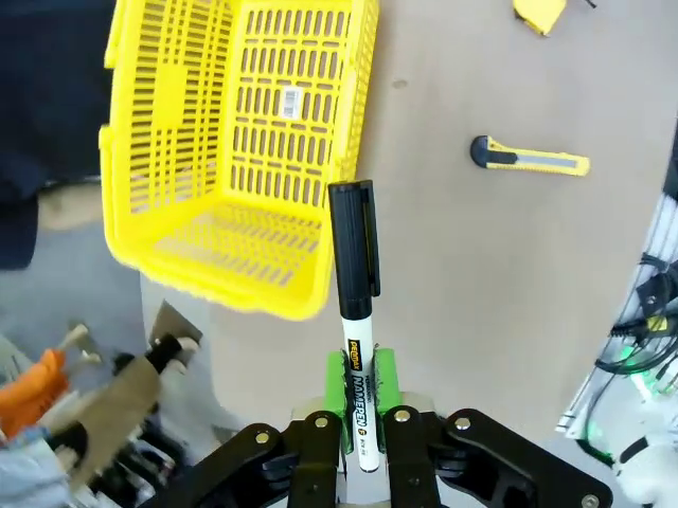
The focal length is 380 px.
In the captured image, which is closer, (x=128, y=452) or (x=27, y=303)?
(x=128, y=452)

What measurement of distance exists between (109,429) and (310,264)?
1.53 m

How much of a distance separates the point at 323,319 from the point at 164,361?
1554 mm

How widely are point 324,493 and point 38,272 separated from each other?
324.7 centimetres

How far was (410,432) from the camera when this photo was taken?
0.10 meters

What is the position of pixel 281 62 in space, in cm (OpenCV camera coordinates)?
(-7.1, -24.5, 44.2)

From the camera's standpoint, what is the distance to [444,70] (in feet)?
1.29

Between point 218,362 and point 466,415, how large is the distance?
624mm

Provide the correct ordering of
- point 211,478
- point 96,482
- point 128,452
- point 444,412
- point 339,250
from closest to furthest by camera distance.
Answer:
1. point 211,478
2. point 339,250
3. point 444,412
4. point 96,482
5. point 128,452

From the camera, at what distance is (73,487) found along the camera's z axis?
1082mm

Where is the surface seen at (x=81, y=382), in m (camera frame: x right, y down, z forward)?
(-1.950, 0.966, 2.354)

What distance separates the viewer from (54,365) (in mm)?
1958

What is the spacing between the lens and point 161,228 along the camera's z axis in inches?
16.49

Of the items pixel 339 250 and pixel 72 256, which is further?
pixel 72 256

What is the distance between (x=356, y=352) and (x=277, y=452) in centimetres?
5.2

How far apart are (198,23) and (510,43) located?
36.3 centimetres

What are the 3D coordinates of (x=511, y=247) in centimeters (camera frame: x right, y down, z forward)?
(21.3, -1.1, 43.8)

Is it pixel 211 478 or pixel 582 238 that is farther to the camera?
pixel 582 238

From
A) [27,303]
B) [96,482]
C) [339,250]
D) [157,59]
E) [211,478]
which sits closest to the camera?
[211,478]

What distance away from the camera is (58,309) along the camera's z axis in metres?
2.39

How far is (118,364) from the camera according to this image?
88.54 inches

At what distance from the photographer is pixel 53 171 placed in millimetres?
413

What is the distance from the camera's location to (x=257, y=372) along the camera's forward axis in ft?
2.06
